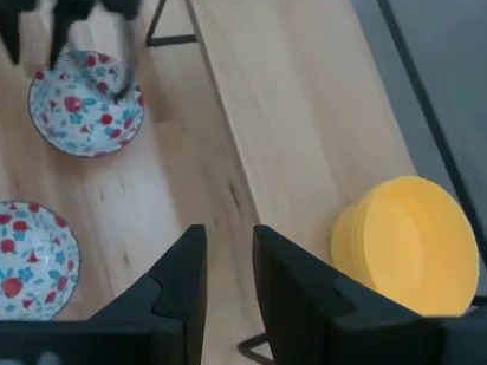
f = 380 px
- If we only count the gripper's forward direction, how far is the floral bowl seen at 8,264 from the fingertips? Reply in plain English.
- The floral bowl seen at 8,264 lies ahead of the gripper tips, along the gripper axis, by 23.3 cm.
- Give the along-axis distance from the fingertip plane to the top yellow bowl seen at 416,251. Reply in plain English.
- In the pointing direction, the distance still to close between the jaws and the top yellow bowl seen at 416,251 is 20.4 cm.
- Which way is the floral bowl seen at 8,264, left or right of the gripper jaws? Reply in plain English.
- The floral bowl seen at 8,264 lies to the gripper's left.
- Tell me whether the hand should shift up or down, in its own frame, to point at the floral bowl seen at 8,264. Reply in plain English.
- In gripper coordinates, pointing straight at the floral bowl seen at 8,264 requires the gripper to move down.
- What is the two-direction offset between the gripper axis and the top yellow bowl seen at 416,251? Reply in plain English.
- To center the top yellow bowl seen at 416,251 on the tool axis, the gripper moves 19.2 cm to the right and 13.3 cm down.
